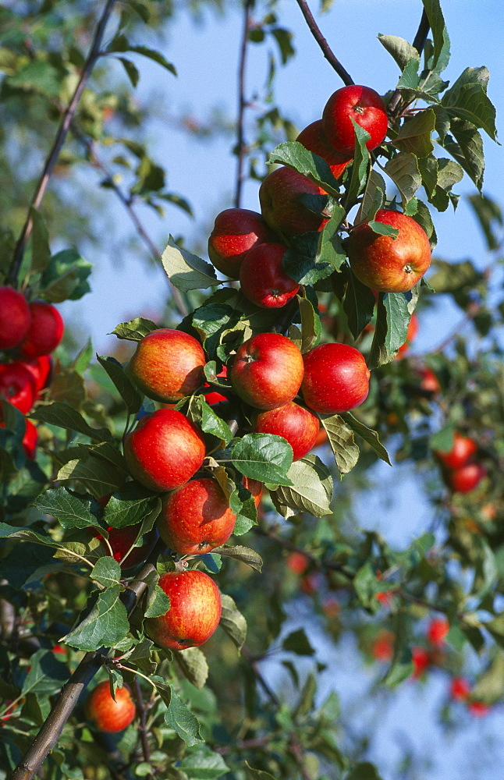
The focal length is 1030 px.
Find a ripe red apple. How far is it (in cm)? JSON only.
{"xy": [389, 253], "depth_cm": 88.8}
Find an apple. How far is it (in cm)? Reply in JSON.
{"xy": [186, 611], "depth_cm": 87.5}
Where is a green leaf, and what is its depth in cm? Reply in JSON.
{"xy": [306, 164], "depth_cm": 87.6}
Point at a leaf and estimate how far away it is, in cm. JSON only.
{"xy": [68, 420], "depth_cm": 98.3}
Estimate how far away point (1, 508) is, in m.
1.138
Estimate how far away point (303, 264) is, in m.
0.908
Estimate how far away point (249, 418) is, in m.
0.950
